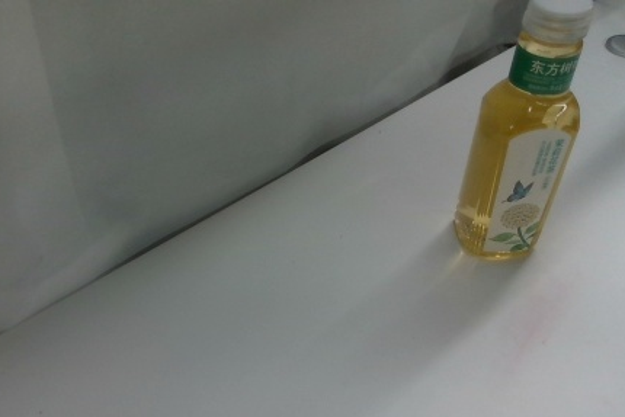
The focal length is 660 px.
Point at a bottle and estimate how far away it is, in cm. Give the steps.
Position in the image: (516, 162)
Edges: (478, 115), (575, 138)
Size in pixels = √((575 - 478)² + (138 - 115)²) = 100 px
Actual size ≈ 6.5 cm
Depth = focal length · actual size / size in pixels = 660 · 6.5 / 100 = 42.9 cm
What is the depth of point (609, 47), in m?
0.725
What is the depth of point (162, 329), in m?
0.491
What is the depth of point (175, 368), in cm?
46.8
